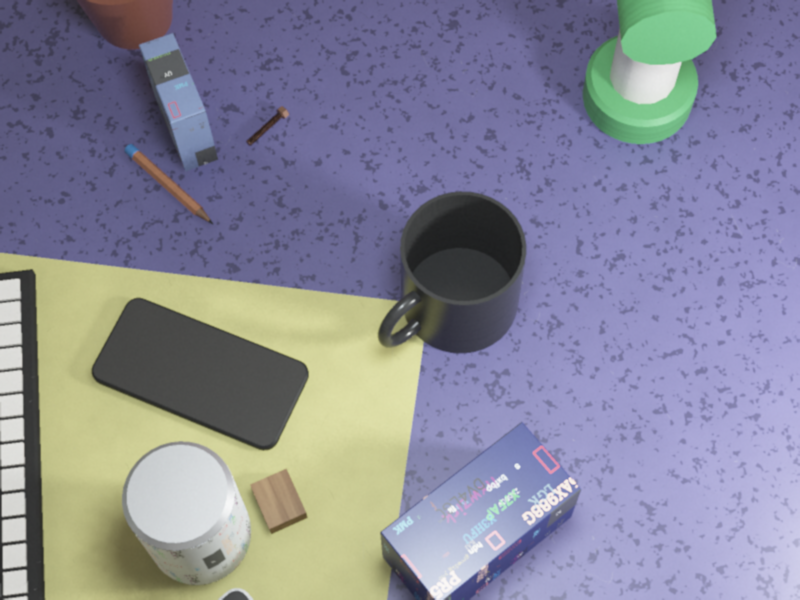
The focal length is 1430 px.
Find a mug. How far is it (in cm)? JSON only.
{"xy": [458, 267], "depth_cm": 111.4}
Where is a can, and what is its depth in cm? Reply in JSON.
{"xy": [187, 512], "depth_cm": 92.9}
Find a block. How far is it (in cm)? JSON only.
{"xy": [279, 501], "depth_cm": 102.9}
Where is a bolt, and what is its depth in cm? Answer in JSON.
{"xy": [268, 125], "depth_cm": 116.5}
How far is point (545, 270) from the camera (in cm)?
111.7
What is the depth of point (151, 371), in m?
1.078
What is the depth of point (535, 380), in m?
1.081
